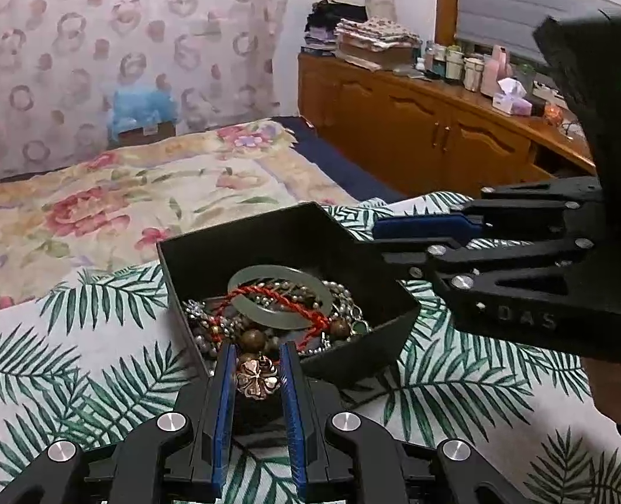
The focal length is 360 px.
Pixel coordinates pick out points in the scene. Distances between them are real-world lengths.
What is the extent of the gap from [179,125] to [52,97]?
0.754 m

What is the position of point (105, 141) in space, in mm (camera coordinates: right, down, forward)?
(-1104, -629, 1679)

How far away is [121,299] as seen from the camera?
0.259 m

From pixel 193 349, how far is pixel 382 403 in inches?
4.84

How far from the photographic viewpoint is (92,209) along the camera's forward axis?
34.68 inches

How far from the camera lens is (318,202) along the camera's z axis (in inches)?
38.17

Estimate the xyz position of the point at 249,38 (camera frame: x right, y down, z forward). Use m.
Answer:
(-0.302, -1.222, 1.769)

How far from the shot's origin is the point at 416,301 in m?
0.207

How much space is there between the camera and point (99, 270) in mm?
680

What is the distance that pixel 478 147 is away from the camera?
1225 millimetres

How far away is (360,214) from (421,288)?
11.4 cm

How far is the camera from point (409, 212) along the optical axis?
393 mm

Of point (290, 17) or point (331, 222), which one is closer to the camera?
point (331, 222)

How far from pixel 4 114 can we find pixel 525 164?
7.684ft

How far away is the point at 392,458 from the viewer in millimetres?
67

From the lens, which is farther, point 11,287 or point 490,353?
point 11,287

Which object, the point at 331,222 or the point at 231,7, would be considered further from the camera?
the point at 231,7
